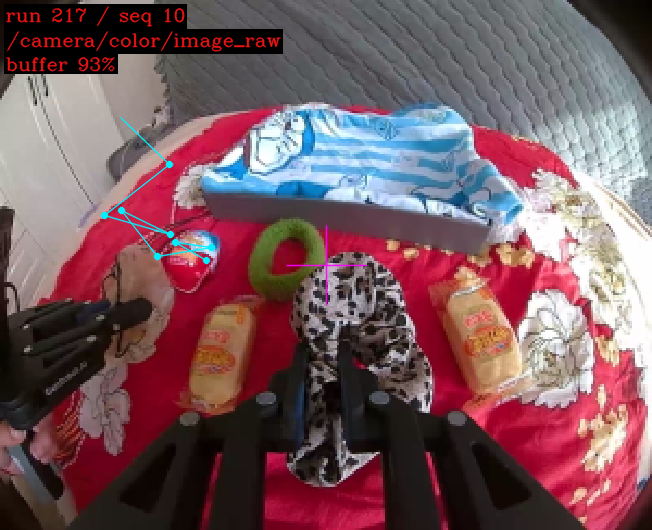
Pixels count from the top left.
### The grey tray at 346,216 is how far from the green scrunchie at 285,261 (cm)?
6.8 centimetres

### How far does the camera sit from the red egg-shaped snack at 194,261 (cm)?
20.5 centimetres

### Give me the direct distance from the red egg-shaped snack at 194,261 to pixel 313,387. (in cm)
17.3 centimetres

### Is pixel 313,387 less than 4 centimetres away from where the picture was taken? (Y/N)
N

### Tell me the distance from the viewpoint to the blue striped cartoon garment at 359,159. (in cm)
30.2 centimetres

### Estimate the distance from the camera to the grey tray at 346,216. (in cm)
21.9 centimetres

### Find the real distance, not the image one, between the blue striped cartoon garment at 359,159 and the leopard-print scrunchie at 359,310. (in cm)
25.7 centimetres

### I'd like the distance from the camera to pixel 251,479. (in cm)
4.3 centimetres

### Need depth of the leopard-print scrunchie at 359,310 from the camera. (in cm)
12.0 centimetres

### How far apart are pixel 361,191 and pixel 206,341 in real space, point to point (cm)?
17.4 centimetres

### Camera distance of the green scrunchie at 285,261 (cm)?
21.9 centimetres

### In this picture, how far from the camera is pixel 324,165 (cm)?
30.2 centimetres

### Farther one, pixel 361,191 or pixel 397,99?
pixel 397,99

